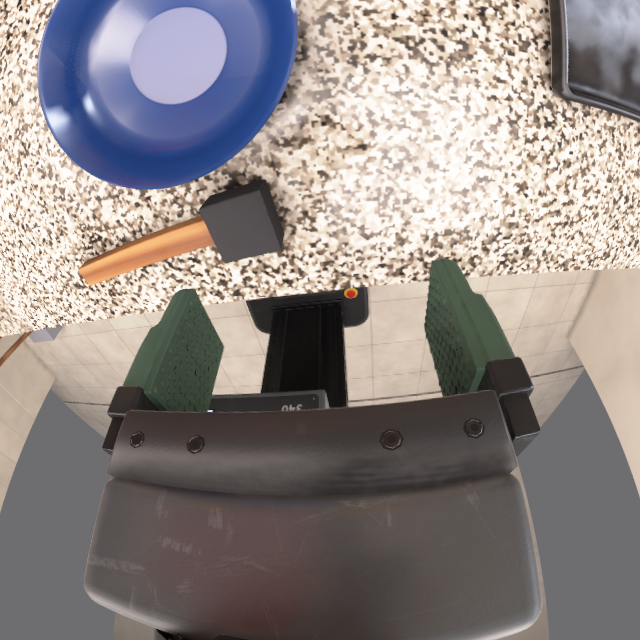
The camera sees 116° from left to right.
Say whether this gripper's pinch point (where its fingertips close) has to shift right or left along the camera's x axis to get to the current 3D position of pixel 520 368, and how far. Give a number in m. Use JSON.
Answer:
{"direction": "right", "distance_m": 0.055}

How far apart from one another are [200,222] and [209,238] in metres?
0.02

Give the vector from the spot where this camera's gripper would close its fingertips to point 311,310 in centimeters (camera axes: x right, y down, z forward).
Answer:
(-2.8, -2.9, 100.6)

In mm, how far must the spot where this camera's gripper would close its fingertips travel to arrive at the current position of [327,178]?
138

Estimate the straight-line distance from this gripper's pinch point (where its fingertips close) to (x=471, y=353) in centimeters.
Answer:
6.9

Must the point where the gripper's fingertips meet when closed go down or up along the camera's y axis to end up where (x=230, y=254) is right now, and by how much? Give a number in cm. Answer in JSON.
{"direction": "up", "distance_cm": 4.7}

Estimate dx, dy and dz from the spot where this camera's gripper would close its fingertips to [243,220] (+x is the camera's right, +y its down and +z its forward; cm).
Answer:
(-5.4, -6.8, 8.7)

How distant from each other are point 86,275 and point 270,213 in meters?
0.21

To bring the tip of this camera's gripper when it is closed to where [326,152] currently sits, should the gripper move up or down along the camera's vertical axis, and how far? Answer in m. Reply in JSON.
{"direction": "up", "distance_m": 0.118}

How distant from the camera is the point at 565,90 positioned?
13.5 cm

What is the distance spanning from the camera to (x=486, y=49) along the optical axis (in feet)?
0.47

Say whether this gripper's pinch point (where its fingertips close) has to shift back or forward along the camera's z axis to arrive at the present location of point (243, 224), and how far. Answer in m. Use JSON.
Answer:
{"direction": "forward", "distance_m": 0.089}

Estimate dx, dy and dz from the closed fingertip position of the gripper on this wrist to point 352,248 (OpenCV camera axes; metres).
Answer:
(0.030, -0.057, 0.135)

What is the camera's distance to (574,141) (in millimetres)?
177

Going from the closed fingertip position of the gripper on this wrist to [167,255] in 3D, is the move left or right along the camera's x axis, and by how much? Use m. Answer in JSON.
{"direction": "left", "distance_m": 0.132}

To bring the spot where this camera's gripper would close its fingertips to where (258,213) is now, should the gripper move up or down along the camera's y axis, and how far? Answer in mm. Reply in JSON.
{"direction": "up", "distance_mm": 71}

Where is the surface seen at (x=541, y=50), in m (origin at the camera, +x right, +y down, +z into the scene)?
(0.166, -0.202, 0.131)

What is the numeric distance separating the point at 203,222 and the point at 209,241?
1.8cm

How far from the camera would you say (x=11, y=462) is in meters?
1.39

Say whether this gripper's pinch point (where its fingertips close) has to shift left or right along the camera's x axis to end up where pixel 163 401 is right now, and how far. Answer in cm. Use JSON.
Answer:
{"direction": "left", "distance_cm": 4.9}
